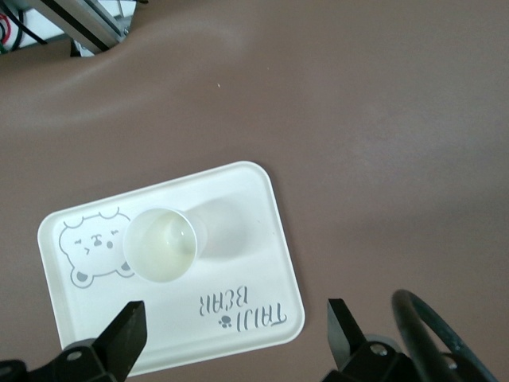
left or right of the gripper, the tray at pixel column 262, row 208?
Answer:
right
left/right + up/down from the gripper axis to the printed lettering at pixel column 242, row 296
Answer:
0.5 centimetres left / 9.2 centimetres down
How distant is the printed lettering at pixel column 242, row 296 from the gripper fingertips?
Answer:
about 22.4 centimetres
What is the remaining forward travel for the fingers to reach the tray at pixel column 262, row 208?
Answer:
about 21.6 centimetres
